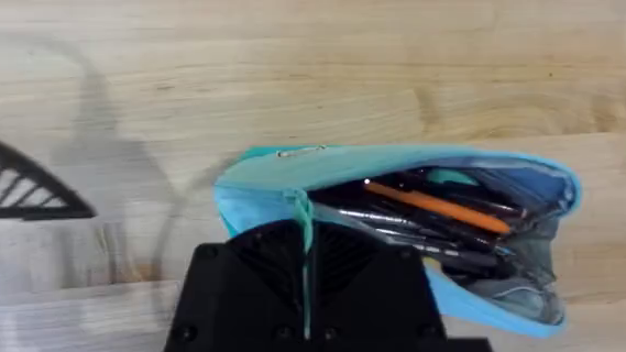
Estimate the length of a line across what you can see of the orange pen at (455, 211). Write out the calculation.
Real size ~ 10.3 cm
Edge pixels: (370, 183), (509, 229)
Apparent size = sqrt((509 - 370)**2 + (229 - 183)**2) = 146 px
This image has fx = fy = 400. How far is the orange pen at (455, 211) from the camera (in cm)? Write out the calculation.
Distance = focal length * real size / apparent size = 400 * 10.3 / 146 = 28.2 cm
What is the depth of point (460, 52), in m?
0.329
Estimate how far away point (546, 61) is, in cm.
33.4
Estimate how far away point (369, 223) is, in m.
0.266
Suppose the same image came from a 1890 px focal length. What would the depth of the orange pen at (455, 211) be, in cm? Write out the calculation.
Distance = focal length * real size / apparent size = 1890 * 10.3 / 146 = 133.3 cm
